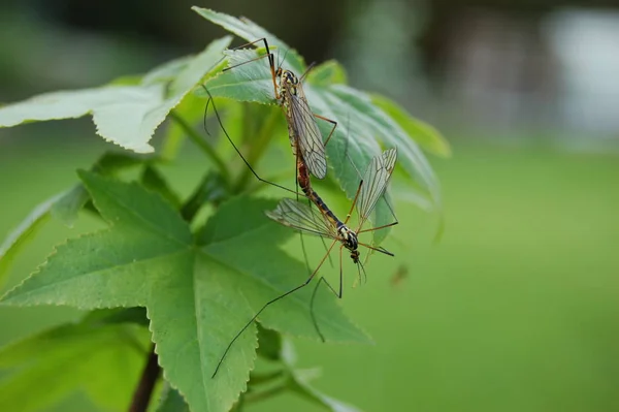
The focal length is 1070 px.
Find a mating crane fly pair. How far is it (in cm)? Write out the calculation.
Pixel: (318, 168)
Endpoints: (262, 38), (324, 339)
Apparent span = √((324 − 262)² + (339 − 38)²) = 307 px
Actual span ≈ 4.8 cm
Distance = focal length × actual span ÷ apparent span = 1070 × 4.8 ÷ 307 = 16.7 cm
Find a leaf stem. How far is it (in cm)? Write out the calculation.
Pixel: (202, 146)
Endpoints: (171, 112), (229, 180)
Apparent span = √((229 − 171)² + (180 − 112)²) = 89 px
Actual span ≈ 1.6 cm
Distance = focal length × actual span ÷ apparent span = 1070 × 1.6 ÷ 89 = 19.2 cm
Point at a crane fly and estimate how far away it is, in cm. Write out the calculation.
Pixel: (330, 225)
Endpoints: (215, 374), (390, 149)
Apparent span = √((390 − 215)² + (374 − 149)²) = 285 px
Actual span ≈ 4.5 cm
Distance = focal length × actual span ÷ apparent span = 1070 × 4.5 ÷ 285 = 16.9 cm
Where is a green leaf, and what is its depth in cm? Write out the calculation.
Pixel: (336, 107)
Endpoints: (194, 8), (440, 196)
Apparent span = √((440 − 194)² + (196 − 8)²) = 310 px
Actual span ≈ 4.9 cm
Distance = focal length × actual span ÷ apparent span = 1070 × 4.9 ÷ 310 = 16.9 cm
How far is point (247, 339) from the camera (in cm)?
15.6
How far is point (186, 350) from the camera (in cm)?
15.2
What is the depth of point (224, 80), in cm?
15.1
